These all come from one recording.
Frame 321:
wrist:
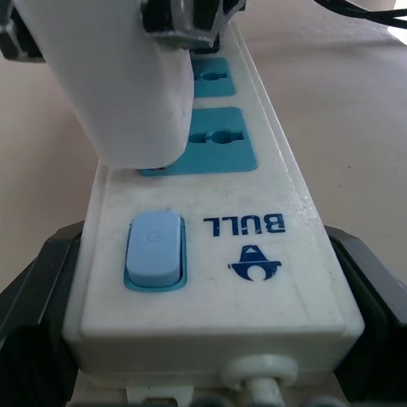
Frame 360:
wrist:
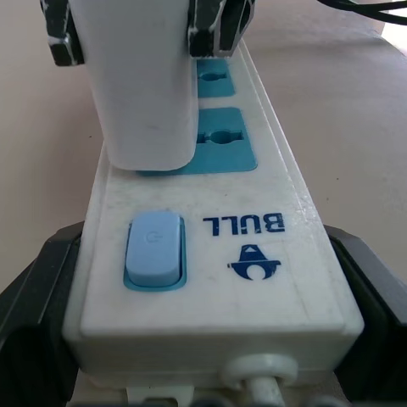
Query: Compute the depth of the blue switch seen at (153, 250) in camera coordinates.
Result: 2.6 in
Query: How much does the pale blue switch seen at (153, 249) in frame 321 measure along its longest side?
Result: 0.7 in
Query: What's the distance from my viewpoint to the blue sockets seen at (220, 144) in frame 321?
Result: 3.6 in
